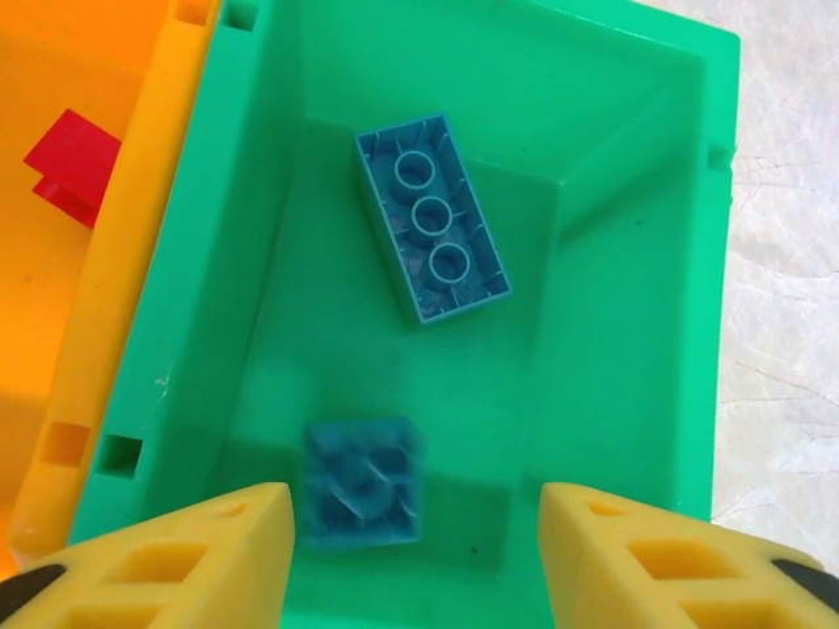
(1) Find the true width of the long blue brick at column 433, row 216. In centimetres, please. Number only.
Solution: 3.3
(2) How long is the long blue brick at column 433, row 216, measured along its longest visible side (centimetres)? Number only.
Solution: 6.2
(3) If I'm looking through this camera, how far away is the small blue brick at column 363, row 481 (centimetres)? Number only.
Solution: 14.7
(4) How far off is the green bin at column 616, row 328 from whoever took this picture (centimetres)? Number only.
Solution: 13.8
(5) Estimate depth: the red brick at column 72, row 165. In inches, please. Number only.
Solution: 5.5
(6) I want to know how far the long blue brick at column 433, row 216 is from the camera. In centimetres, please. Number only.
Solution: 16.7
